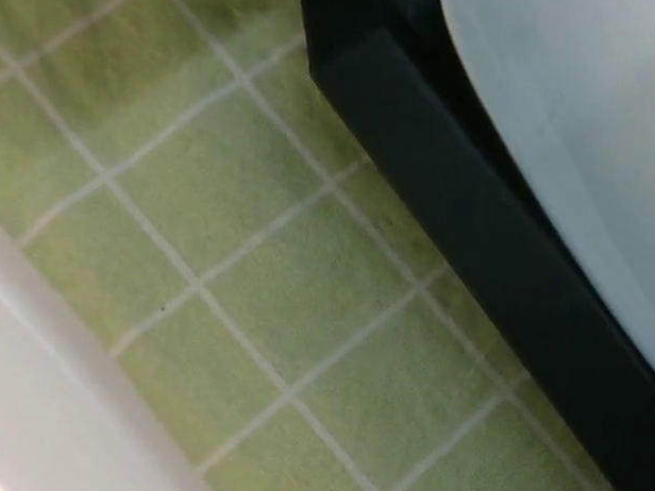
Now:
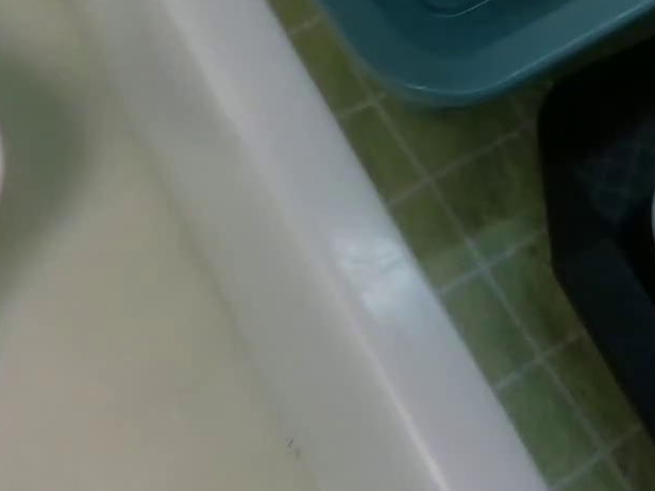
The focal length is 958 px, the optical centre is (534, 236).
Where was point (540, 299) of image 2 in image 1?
[320, 111]
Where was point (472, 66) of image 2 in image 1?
out of view
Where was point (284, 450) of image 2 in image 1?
hidden
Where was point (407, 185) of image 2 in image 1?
out of view
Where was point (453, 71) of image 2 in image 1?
out of view
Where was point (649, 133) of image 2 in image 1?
out of view
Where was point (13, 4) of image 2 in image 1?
out of view
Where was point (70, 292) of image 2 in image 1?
out of view
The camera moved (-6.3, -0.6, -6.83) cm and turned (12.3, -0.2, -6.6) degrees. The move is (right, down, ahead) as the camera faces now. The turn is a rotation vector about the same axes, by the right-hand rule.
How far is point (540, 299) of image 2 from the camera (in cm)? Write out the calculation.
Same point in image 1: (320, 111)
Lens distortion: small
With the camera's turn undone = (320, 111) rotated by (-12.3, 0.2, 6.6) degrees = (329, 294)
Parallax in x = 329 - 540 = -211 px
Pixels from centre = 329 - 534 = -205 px
Depth = (focal length * move right - pixels from centre * move ahead) / parallax = (958 * (-6.3) - (-205) * (-6.83)) / (-211) = (-6035.4 - 1400.15) / (-211) = -7435.55 / (-211) = 35.2 cm
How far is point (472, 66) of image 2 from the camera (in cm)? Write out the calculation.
Same point in image 1: out of view, so can't triangulate
Depth by eye: about 27.8 cm
